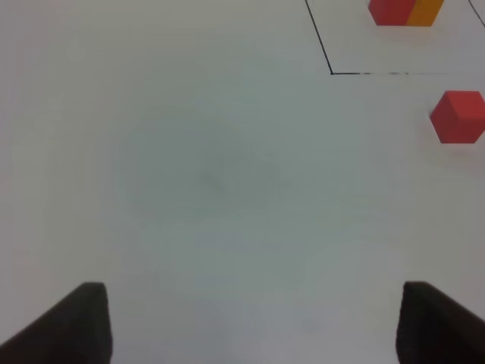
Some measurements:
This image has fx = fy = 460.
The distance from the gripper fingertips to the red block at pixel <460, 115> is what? About 410 millimeters.
